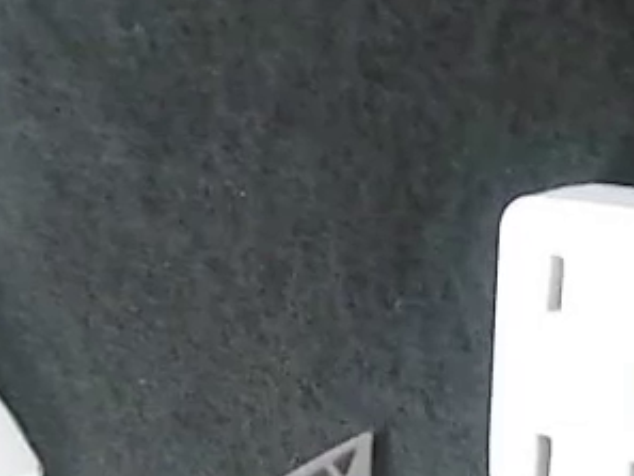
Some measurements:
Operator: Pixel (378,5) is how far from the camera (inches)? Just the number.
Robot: 6.1
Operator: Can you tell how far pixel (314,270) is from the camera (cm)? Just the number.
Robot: 16.8
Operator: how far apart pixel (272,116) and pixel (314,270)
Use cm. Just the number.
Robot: 2.8
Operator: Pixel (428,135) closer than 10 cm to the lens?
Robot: nope
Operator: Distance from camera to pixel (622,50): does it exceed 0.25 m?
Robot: nope
